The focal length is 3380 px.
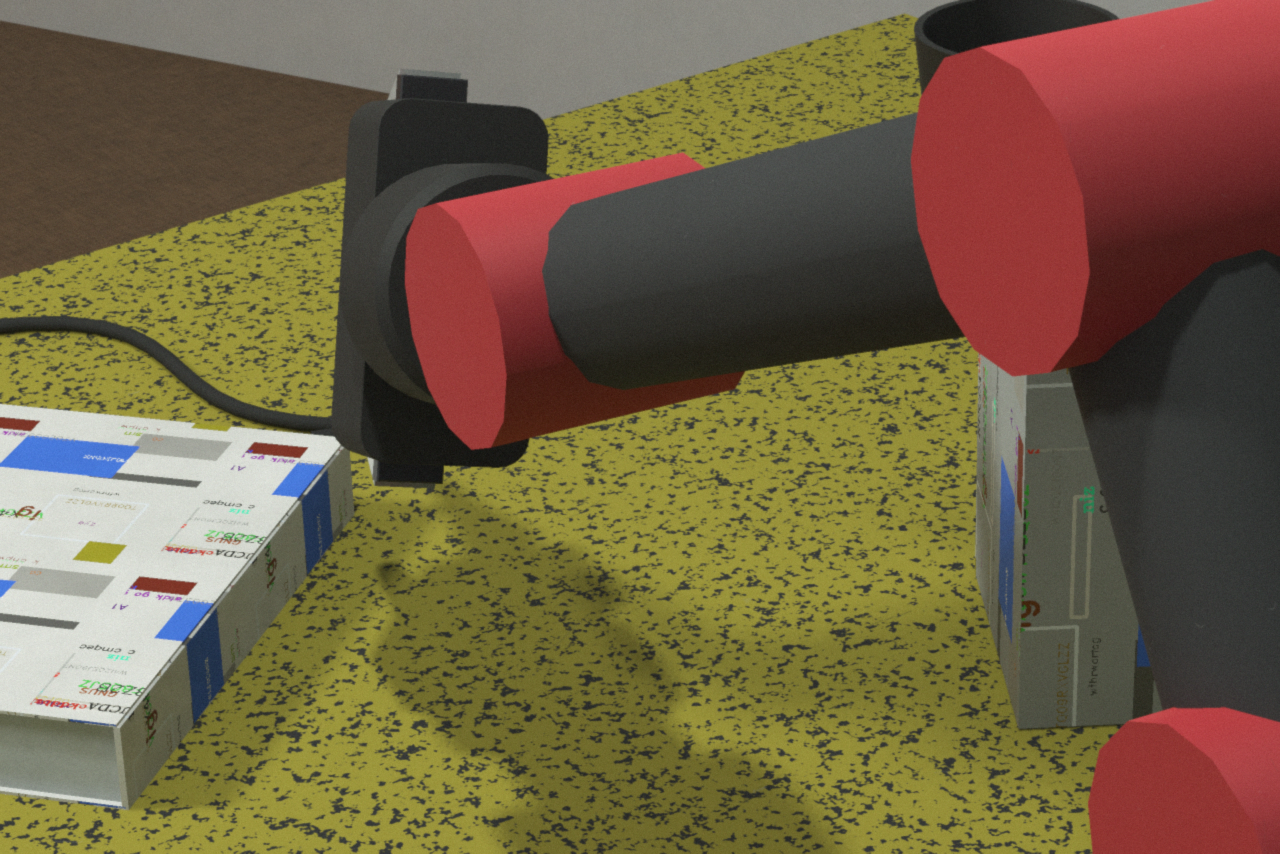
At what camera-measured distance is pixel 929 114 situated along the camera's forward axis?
2.065 feet

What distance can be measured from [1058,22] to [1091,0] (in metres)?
2.351

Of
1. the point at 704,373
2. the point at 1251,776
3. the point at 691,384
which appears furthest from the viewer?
the point at 691,384

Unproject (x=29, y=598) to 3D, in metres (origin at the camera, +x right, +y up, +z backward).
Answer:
(-0.181, -0.051, -1.003)

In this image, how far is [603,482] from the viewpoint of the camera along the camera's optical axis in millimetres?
1124

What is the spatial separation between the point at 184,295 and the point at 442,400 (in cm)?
46.1

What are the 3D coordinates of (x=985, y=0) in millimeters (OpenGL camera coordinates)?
(128, 158, -1252)

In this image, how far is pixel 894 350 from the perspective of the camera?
1.213 m

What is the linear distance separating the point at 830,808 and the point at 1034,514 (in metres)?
0.100

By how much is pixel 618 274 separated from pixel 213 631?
0.923 ft

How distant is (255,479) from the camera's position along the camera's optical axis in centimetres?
107.1

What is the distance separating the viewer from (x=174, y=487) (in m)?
1.067

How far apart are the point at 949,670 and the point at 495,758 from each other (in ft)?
0.461

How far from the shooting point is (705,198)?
0.733 m

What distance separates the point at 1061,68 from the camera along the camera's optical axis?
598mm

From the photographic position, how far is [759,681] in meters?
1.002

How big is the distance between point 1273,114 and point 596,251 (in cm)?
20.8

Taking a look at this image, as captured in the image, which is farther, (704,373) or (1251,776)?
(704,373)

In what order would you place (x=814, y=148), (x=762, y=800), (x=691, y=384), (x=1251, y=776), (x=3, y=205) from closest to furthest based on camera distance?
(x=1251, y=776) → (x=814, y=148) → (x=691, y=384) → (x=762, y=800) → (x=3, y=205)

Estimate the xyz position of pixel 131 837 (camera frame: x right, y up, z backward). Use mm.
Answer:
(-141, -114, -935)

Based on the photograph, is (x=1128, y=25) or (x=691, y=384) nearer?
(x=1128, y=25)

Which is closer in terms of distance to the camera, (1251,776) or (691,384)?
(1251,776)

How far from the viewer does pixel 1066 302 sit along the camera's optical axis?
599mm
